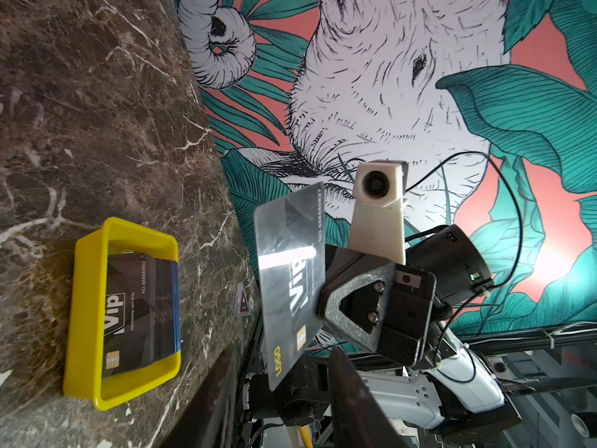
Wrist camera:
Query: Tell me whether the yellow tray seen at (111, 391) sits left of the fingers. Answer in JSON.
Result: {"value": true}
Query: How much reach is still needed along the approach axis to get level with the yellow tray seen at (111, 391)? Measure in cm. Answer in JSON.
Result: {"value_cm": 5.3}
